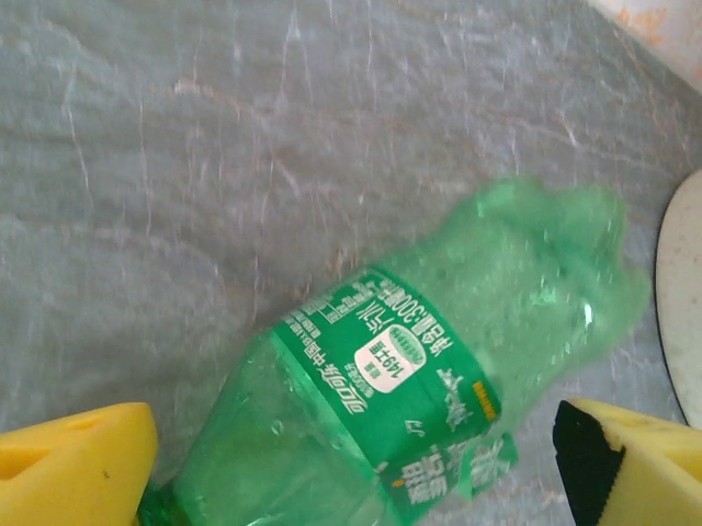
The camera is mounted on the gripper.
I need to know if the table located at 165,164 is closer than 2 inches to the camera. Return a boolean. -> False
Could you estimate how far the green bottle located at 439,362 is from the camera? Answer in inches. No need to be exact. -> 4 inches or so.
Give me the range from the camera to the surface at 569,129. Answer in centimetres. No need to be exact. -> Looks like 23 centimetres.
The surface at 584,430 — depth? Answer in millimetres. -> It's 81 millimetres away.
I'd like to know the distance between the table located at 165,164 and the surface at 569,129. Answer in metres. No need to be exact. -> Just about 0.20 metres.
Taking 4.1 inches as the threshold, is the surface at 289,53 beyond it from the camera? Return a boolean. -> True
